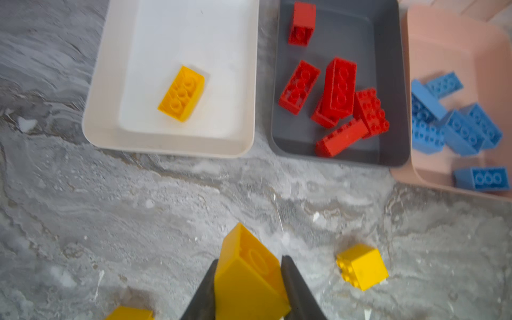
**Question:** Should a planner that only sees the left half of the picture be able to grasp the white tray seen at 159,35? Answer in JSON.
**Answer:** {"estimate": "yes"}

**Question:** If the wrist turned the camera away from the white tray seen at 159,35, would it be turning left or right? Answer in JSON.
**Answer:** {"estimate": "right"}

**Question:** If arms enter from the left and right edges of the photo and the nearer arm always does the grasp, should the right arm take the grey tray seen at 356,34? Answer in JSON.
**Answer:** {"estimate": "yes"}

